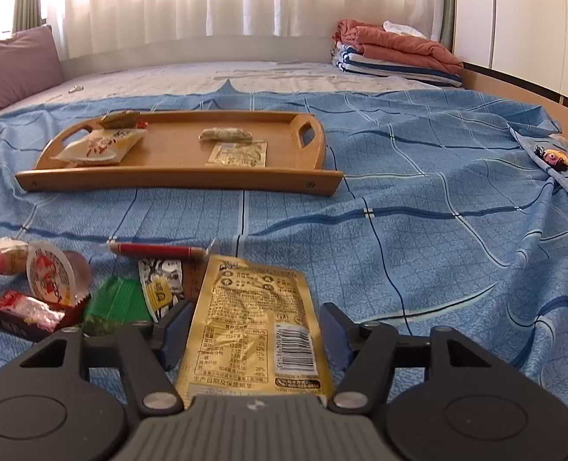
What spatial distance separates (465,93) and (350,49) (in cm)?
64.9

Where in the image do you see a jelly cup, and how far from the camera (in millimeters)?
[51, 278], 167 millimeters

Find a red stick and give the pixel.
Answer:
(156,251)

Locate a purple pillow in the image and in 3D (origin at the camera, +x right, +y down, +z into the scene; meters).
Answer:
(12, 66), at (-1.270, -0.791, 0.996)

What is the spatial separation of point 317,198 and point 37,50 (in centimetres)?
178.4

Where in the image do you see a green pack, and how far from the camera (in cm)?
(116, 304), 16.1 cm

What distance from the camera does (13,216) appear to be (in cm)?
25.4

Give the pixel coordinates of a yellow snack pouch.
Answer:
(256,326)

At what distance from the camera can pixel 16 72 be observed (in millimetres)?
1035

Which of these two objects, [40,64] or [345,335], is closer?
[345,335]

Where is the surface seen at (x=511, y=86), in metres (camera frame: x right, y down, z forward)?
(0.858, -0.525, 0.906)

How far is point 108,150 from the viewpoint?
12.71 inches

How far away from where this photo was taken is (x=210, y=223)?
26.9 centimetres

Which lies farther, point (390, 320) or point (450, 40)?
point (450, 40)

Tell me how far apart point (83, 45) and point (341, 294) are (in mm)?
1942

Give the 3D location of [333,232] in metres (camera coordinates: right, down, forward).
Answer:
(0.038, 0.002, 0.251)

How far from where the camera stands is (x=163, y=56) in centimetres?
146.9

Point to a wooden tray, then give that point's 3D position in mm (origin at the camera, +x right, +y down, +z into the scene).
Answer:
[173,181], at (-107, -48, 306)

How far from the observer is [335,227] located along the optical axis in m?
0.26

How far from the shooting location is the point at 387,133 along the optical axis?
446 mm

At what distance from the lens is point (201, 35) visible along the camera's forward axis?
55.79 inches

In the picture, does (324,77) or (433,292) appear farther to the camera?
(324,77)

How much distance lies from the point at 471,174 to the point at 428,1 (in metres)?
1.63
